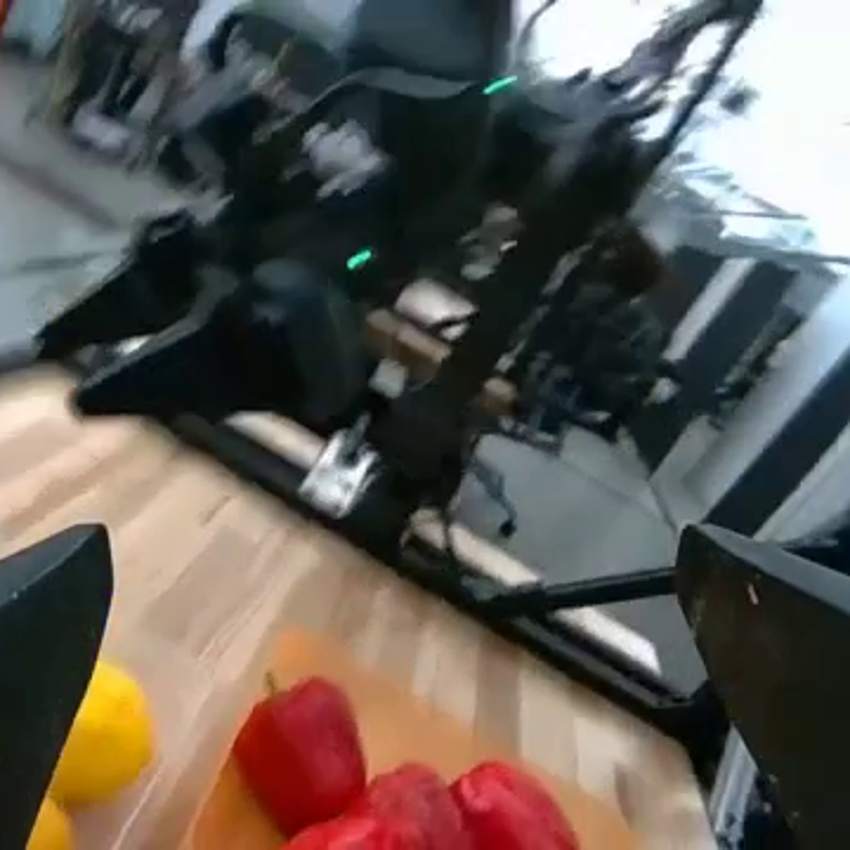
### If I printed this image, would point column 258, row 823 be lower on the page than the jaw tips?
Yes.

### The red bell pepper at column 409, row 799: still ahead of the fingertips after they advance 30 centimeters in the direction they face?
no

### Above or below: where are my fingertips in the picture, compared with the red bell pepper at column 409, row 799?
The fingertips appear above the red bell pepper at column 409, row 799 in the picture.

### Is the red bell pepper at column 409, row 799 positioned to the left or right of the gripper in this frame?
Right, no doubt.

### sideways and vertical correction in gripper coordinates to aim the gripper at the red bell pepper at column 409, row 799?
You'd move 2.8 centimeters to the right and 25.1 centimeters down.

